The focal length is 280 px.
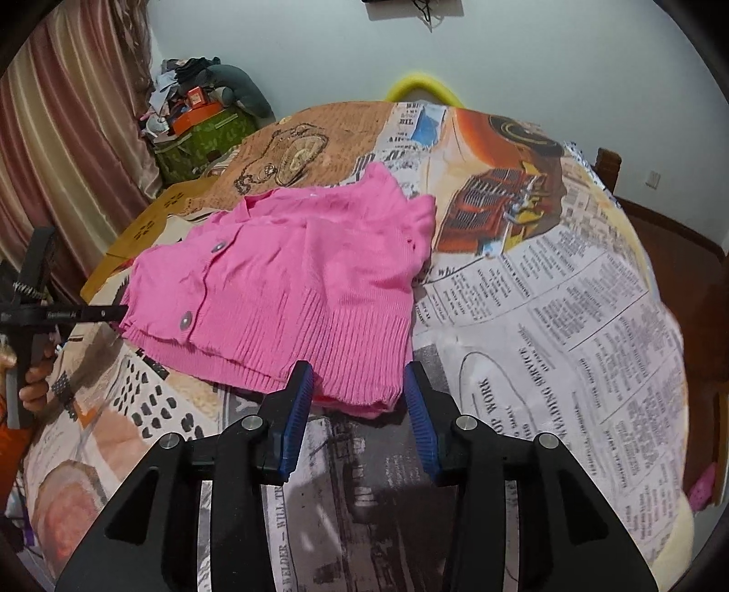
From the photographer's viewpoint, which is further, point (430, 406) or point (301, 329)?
point (301, 329)

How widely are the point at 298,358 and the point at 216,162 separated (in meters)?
1.06

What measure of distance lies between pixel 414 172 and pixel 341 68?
126.0 cm

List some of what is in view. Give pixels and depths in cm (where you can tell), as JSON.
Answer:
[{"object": "pink cardigan", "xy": [296, 273], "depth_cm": 16.8}, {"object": "curtain", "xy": [68, 136]}, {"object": "worktop", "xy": [569, 318], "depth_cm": 13.3}, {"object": "brown board", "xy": [151, 218], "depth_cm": 65.1}, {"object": "green box", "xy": [200, 136], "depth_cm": 110.1}]

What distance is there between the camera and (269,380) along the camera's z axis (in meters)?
0.15

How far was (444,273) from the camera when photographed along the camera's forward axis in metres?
0.19

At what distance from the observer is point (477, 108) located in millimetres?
955

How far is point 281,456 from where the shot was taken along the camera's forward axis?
67 millimetres

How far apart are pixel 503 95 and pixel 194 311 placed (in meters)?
1.36

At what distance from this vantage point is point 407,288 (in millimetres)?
171

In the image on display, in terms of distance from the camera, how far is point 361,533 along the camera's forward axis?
0.349 ft

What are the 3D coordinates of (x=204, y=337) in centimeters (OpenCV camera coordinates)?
(-10.0, 2.2, 16.5)

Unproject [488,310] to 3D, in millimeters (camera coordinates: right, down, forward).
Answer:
(81, 5, 161)

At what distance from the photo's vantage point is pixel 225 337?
16.2 centimetres

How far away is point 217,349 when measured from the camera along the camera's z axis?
0.16 meters

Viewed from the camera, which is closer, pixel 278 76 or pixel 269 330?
pixel 269 330

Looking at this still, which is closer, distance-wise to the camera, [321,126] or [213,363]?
[213,363]

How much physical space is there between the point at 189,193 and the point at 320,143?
0.46 m
